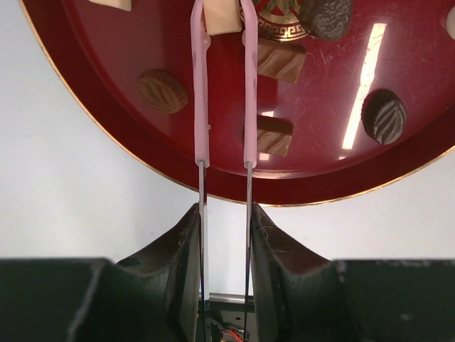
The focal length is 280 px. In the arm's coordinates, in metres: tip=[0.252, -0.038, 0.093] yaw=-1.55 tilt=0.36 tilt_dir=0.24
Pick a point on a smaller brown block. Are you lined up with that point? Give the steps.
Smaller brown block: pixel (274, 131)
Spot straight below the gripper: (235, 145)
Gap right in the picture ≈ 0.027 m
Gap up in the picture ≈ 0.017 m
Picture right, in the arm's axes = (cos(yaw), sin(yaw)) = (cos(-1.55), sin(-1.55)) = (0.021, -1.000)
Picture up, in the arm's axes = (-sin(yaw), cos(yaw)) = (1.000, 0.021)
Move = gap right * picture right + gap up * picture up = 0.027 * (0.021, -1.000) + 0.017 * (1.000, 0.021) = (0.018, -0.027) m
New position = tip + move = (0.252, -0.038) + (0.018, -0.027) = (0.270, -0.065) m
Length of the move = sqrt(0.018^2 + (-0.027)^2) = 0.032 m
Lined up (within 0.02 m)? 0.032 >= 0.02, so no
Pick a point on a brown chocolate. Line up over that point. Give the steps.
Brown chocolate: pixel (280, 60)
Spot straight below the gripper: (235, 145)
Gap right in the picture ≈ 0.027 m
Gap up in the picture ≈ 0.064 m
Picture right, in the arm's axes = (cos(yaw), sin(yaw)) = (cos(-1.55), sin(-1.55)) = (0.021, -1.000)
Picture up, in the arm's axes = (-sin(yaw), cos(yaw)) = (1.000, 0.021)
Move = gap right * picture right + gap up * picture up = 0.027 * (0.021, -1.000) + 0.064 * (1.000, 0.021) = (0.065, -0.026) m
New position = tip + move = (0.252, -0.038) + (0.065, -0.026) = (0.317, -0.064) m
Length of the move = sqrt(0.065^2 + (-0.026)^2) = 0.070 m
Lined up before the move (within 0.02 m)? 0.070 >= 0.02, so no
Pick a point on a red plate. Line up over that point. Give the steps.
Red plate: pixel (397, 48)
Spot straight below the gripper: (235, 145)
Gap right in the picture ≈ 0.101 m
Gap up in the picture ≈ 0.070 m
Picture right, in the arm's axes = (cos(yaw), sin(yaw)) = (cos(-1.55), sin(-1.55)) = (0.021, -1.000)
Picture up, in the arm's axes = (-sin(yaw), cos(yaw)) = (1.000, 0.021)
Move = gap right * picture right + gap up * picture up = 0.101 * (0.021, -1.000) + 0.070 * (1.000, 0.021) = (0.072, -0.100) m
New position = tip + move = (0.252, -0.038) + (0.072, -0.100) = (0.324, -0.138) m
Length of the move = sqrt(0.072^2 + (-0.100)^2) = 0.123 m
Lined up before the move (within 0.02 m)? 0.123 >= 0.02, so no
